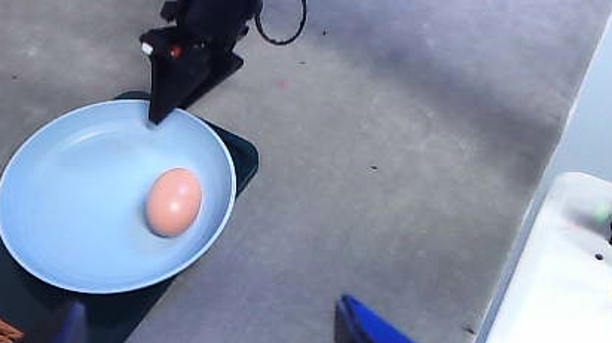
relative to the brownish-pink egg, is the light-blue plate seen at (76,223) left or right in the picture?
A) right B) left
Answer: B
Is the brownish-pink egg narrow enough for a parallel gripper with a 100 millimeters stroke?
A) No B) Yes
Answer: B
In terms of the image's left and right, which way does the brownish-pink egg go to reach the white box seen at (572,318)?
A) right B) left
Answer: A
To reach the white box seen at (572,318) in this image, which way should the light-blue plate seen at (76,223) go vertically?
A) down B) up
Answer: A
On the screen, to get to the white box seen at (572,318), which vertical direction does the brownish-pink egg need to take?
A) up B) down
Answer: B
